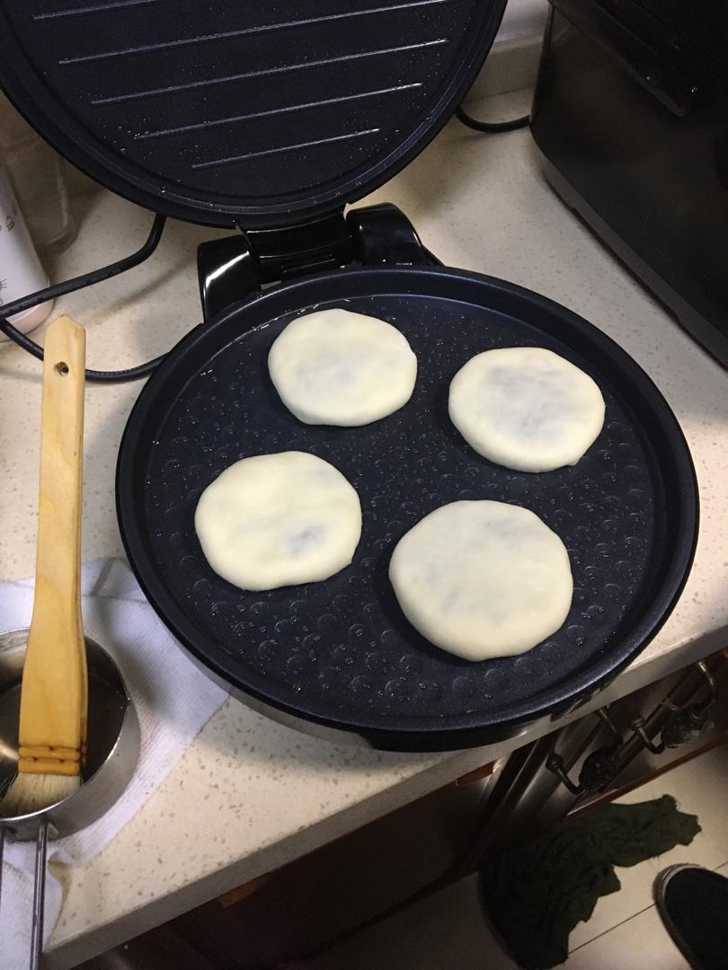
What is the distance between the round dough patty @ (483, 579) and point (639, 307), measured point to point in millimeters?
291 millimetres

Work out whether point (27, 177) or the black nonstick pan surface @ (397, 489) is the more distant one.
point (27, 177)

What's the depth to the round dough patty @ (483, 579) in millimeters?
570 millimetres

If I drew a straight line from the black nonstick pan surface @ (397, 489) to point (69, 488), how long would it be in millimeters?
183 millimetres

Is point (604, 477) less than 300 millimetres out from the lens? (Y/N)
N

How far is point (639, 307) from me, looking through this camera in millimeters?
762 millimetres

